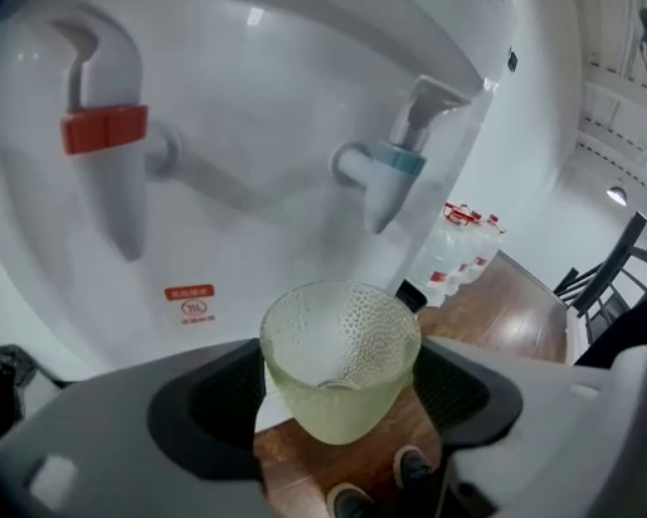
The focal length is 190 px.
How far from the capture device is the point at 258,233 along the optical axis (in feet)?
0.449

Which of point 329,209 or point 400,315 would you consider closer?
point 400,315

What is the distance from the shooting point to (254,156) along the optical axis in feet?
0.340

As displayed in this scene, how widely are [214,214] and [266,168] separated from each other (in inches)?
1.74

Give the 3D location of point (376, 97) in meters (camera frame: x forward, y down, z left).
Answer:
(0.101, -0.111, -0.033)

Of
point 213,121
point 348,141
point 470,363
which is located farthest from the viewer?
point 348,141

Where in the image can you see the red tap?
(108, 154)

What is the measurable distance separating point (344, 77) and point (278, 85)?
0.041 metres

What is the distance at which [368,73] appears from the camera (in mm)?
88

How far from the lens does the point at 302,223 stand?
148 millimetres

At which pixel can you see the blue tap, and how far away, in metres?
[384, 175], 0.093 metres

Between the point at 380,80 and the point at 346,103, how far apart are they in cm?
3.1

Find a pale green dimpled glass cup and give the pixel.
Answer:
(339, 361)

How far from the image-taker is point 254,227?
13.2cm

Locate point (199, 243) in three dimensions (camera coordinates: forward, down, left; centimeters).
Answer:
(12.1, -0.9, 8.4)

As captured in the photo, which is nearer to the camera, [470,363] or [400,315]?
[470,363]

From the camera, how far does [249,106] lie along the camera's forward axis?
3.32 inches

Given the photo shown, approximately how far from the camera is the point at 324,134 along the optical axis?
0.109 meters

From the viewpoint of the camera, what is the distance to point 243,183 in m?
0.111

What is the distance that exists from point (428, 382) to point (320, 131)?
5.92 inches
